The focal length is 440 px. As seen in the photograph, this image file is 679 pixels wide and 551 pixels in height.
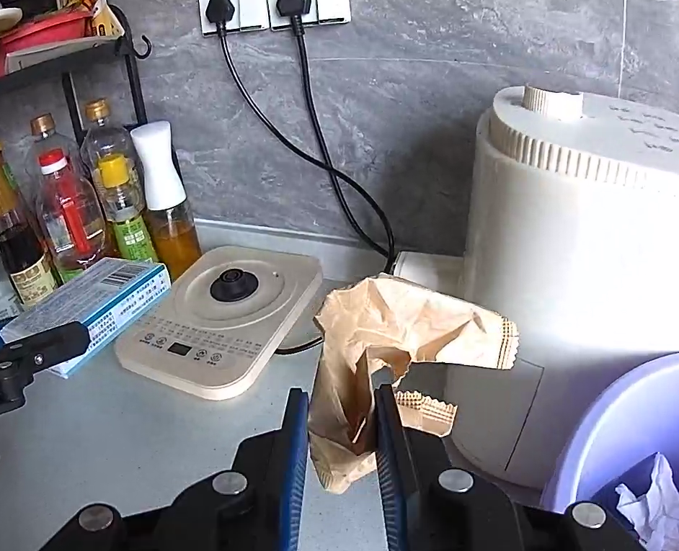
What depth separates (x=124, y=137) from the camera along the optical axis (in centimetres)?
49.9

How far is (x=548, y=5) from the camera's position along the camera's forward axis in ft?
1.00

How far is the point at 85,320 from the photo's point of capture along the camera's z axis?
0.21 metres

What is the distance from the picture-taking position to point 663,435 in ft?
0.62

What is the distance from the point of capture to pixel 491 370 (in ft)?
0.84

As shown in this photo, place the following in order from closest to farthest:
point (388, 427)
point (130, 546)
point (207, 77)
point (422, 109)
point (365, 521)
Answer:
point (130, 546)
point (388, 427)
point (365, 521)
point (422, 109)
point (207, 77)

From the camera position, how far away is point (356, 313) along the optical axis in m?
0.14

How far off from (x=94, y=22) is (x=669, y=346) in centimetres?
65.6

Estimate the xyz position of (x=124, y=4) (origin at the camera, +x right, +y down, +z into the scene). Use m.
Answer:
(-0.278, -0.354, 0.446)

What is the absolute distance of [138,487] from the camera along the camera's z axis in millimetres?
314

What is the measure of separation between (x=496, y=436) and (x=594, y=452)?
0.394 feet

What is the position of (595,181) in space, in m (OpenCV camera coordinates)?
(0.112, -0.042, 0.168)

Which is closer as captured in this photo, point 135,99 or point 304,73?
point 304,73

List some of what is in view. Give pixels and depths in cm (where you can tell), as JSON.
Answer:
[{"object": "crumpled brown paper bag", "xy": [395, 338]}, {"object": "cream induction plate", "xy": [221, 332], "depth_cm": 43.8}]

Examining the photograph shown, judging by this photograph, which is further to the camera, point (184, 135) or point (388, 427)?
point (184, 135)

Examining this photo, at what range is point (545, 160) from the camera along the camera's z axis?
0.596ft

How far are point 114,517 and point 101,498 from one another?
12.85 inches

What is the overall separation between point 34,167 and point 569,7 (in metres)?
0.62
